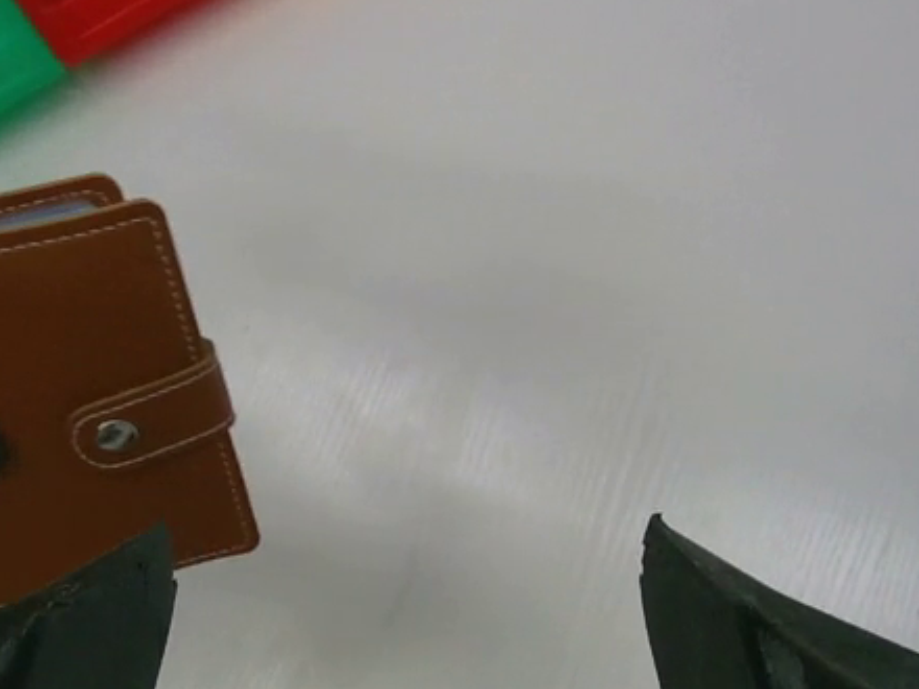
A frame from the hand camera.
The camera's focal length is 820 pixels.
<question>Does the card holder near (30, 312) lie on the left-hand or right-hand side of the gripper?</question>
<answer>Left, judging by the image.</answer>
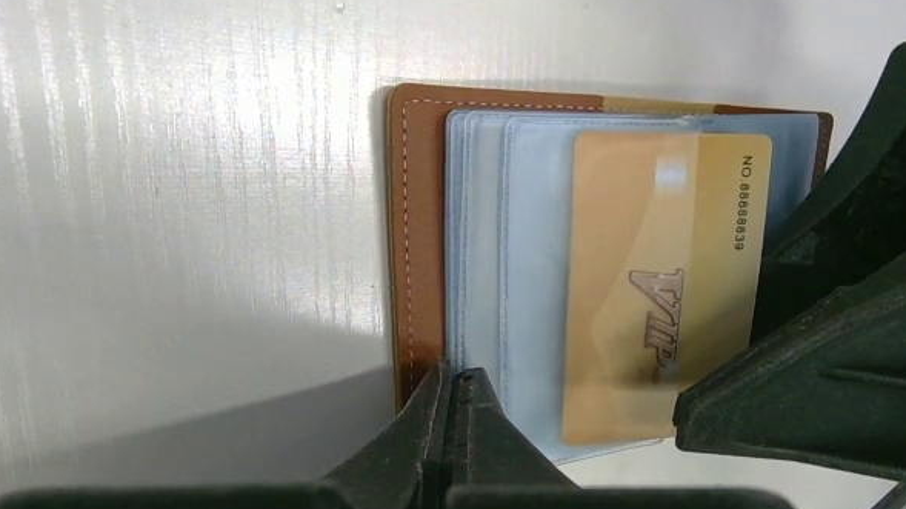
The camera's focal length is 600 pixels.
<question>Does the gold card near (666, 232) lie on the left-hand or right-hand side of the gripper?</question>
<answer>Right, judging by the image.</answer>
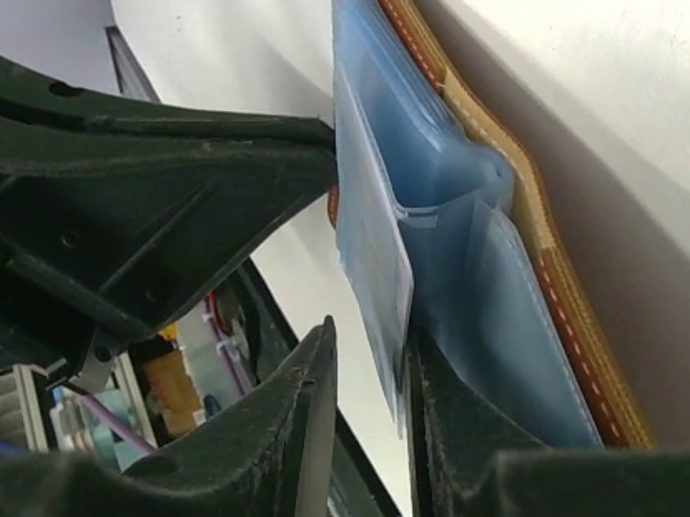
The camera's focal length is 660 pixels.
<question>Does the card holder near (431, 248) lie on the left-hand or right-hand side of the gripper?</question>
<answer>Right, judging by the image.</answer>
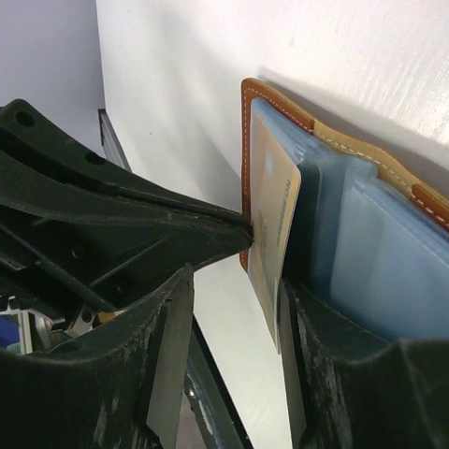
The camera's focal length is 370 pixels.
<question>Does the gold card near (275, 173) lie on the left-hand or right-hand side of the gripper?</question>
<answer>Right, judging by the image.</answer>
